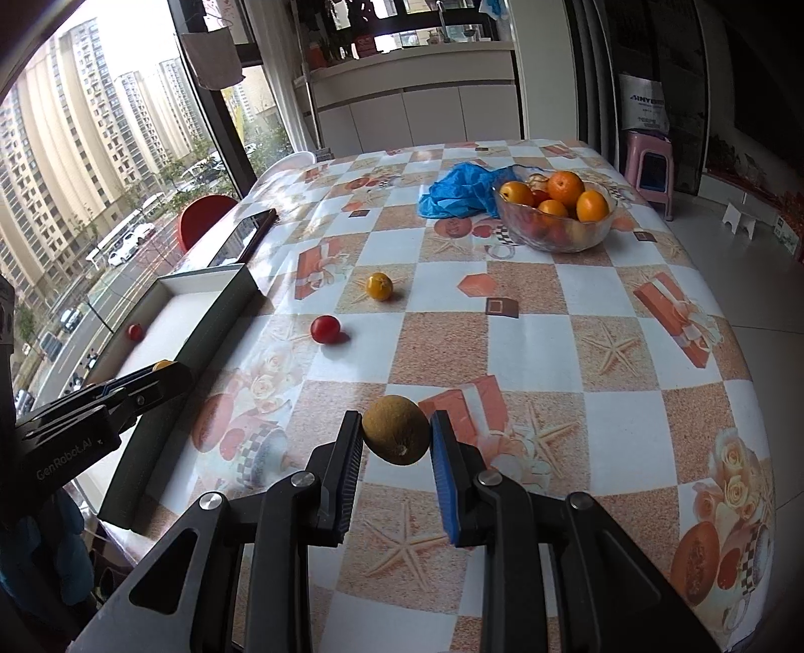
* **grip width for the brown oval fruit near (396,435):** 3 cm
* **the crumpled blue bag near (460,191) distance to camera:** 31 cm
